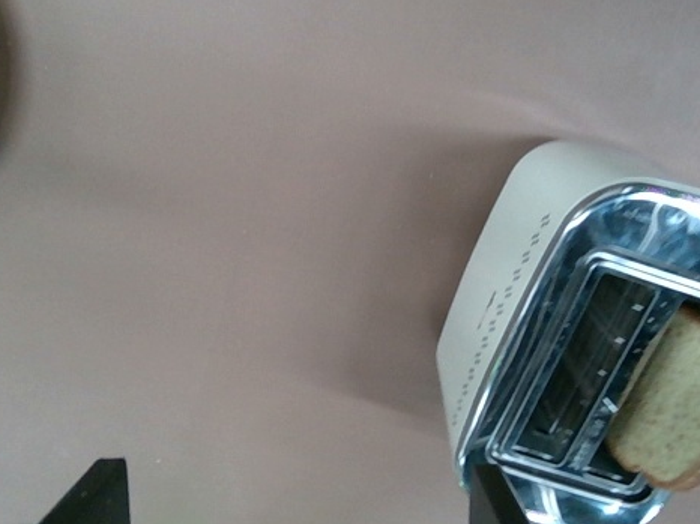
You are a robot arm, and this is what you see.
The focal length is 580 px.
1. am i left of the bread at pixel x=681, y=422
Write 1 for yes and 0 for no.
1
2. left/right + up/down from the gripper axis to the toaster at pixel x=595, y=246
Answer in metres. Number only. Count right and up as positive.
(0.158, 0.049)
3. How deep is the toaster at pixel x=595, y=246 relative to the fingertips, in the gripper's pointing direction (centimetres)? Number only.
17.7
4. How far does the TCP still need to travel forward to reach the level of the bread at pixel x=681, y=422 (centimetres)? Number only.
17.4
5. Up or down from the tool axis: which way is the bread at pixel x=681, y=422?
down
